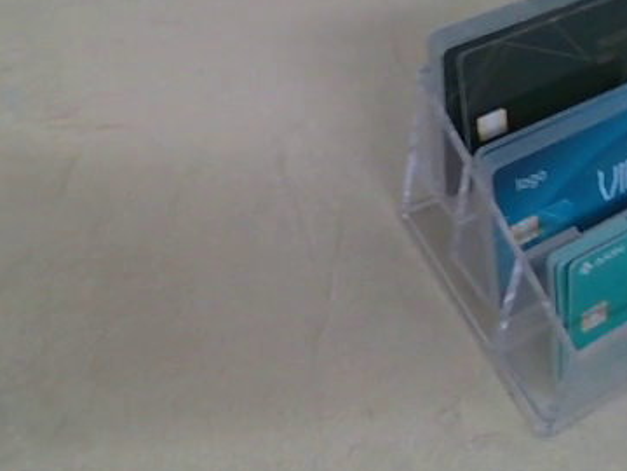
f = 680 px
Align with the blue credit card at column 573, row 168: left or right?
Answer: right
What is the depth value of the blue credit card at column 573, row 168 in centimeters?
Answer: 22.1
